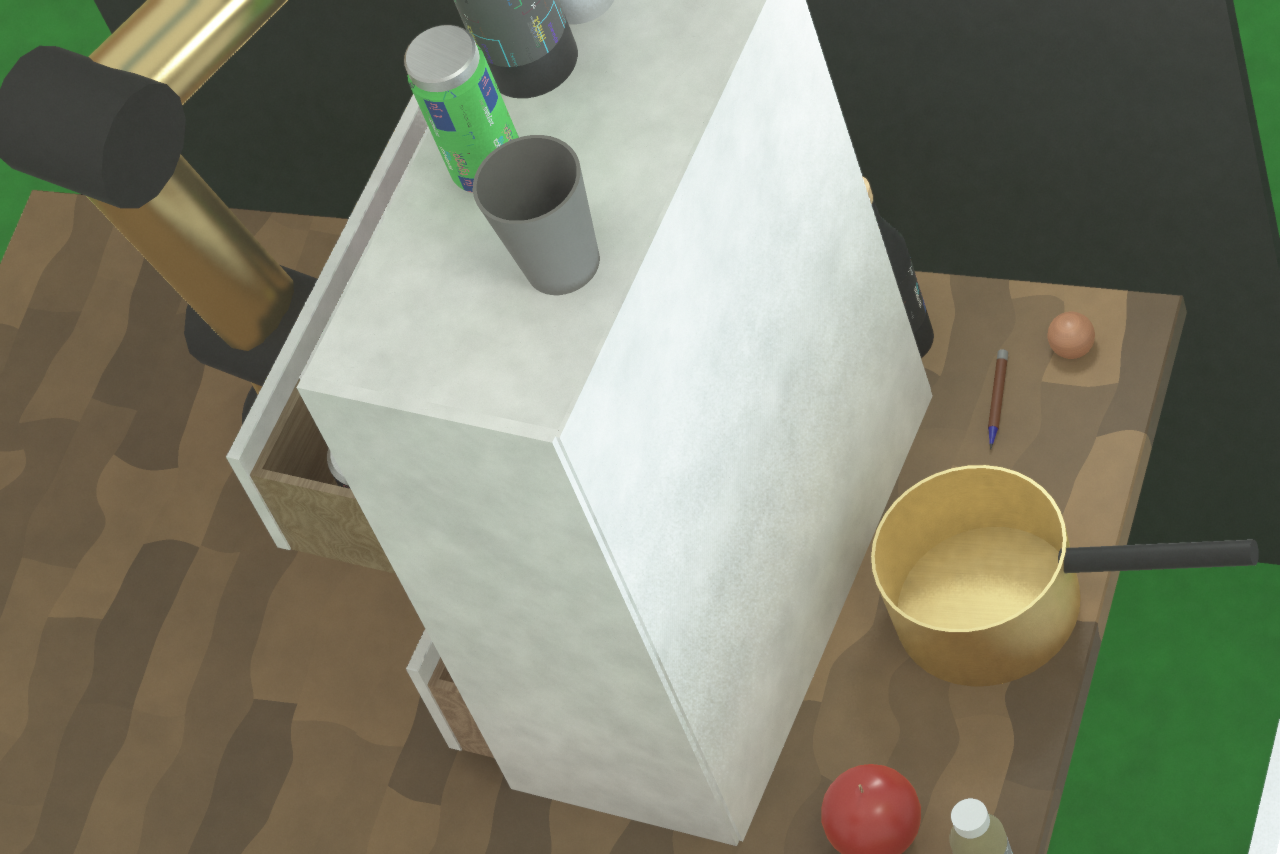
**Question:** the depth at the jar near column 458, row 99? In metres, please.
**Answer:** approx. 3.18 meters

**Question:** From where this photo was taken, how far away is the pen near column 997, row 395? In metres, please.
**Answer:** approx. 3.81 meters

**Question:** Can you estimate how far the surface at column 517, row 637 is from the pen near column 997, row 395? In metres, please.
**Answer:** approx. 0.60 meters

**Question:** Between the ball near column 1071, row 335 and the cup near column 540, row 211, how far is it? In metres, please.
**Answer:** approx. 0.75 meters

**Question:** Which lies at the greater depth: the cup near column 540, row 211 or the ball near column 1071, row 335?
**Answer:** the ball

